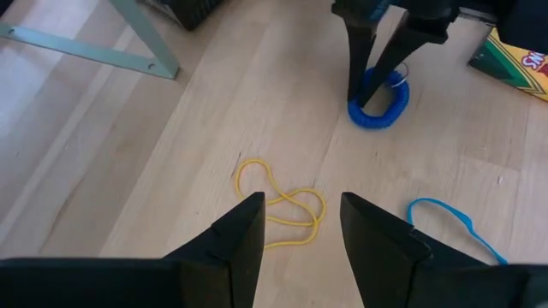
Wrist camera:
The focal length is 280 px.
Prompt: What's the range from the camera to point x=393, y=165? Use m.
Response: roughly 0.217 metres

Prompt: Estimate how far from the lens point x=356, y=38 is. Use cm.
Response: roughly 19.6 centimetres

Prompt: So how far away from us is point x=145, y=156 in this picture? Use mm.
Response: roughly 238 millimetres

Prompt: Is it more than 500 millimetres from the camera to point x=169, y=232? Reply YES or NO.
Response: NO

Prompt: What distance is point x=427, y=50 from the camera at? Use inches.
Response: roughly 9.6 inches

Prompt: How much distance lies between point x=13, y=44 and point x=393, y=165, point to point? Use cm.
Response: roughly 39.6 centimetres

